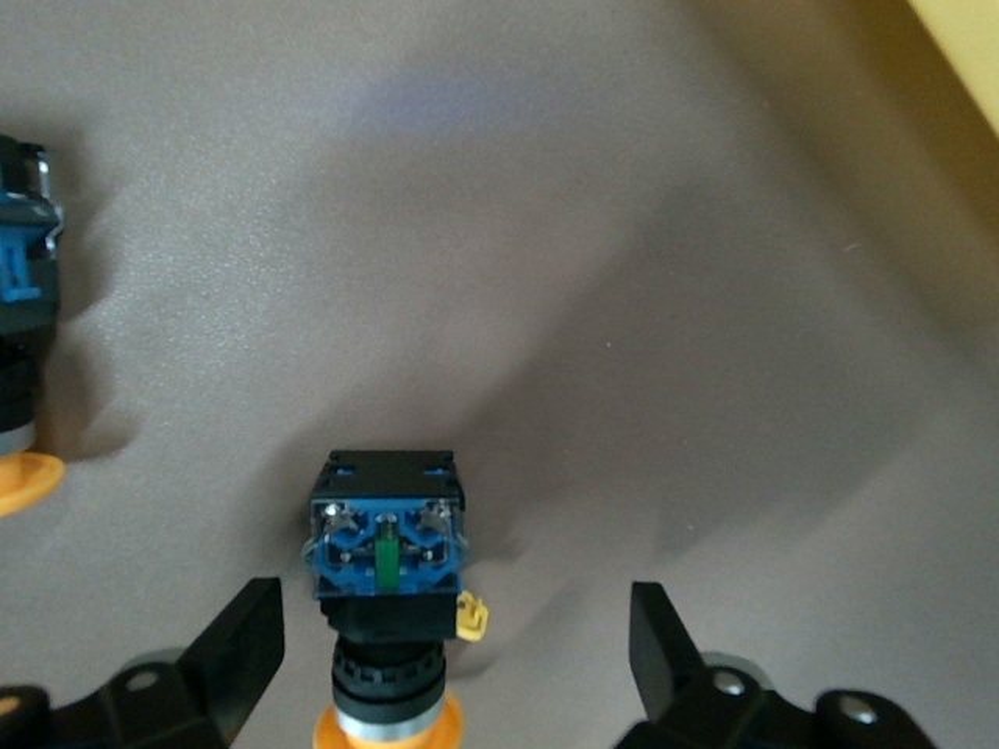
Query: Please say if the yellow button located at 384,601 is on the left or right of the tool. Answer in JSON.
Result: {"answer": "left"}
